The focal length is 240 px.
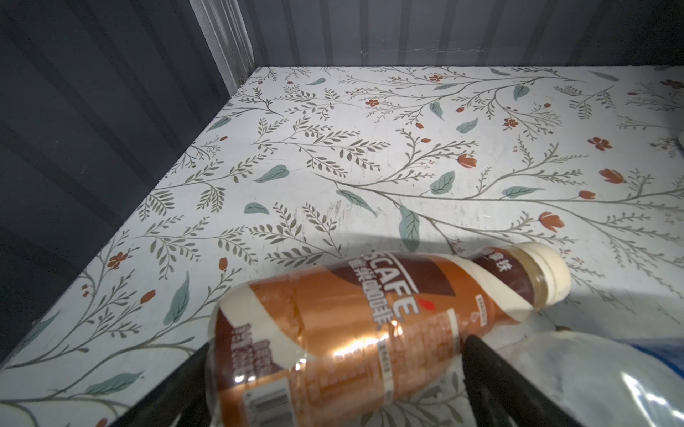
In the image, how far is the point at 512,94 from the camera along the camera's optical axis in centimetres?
26.5

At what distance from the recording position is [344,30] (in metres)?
0.352

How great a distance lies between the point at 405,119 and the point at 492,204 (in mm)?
123

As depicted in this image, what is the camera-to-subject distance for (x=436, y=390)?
0.118m

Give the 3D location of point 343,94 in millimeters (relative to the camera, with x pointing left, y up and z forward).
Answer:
(-2, 138, 296)

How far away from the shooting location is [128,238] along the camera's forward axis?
7.52 inches

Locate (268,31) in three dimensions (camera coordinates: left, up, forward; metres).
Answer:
(0.115, 0.265, 0.373)

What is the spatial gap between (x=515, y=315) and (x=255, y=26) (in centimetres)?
46.3

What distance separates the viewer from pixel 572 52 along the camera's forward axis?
12.44 inches

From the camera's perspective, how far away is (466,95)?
0.271 meters

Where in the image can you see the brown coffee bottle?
(369, 324)

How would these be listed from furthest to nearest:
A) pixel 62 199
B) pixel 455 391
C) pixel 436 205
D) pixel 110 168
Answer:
pixel 110 168 → pixel 62 199 → pixel 436 205 → pixel 455 391

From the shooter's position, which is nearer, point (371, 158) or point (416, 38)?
point (371, 158)

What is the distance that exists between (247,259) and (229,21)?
0.369 metres

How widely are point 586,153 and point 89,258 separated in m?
0.473

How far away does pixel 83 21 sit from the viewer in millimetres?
217

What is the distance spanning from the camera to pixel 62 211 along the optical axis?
21.7 centimetres

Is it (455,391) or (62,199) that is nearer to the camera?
(455,391)
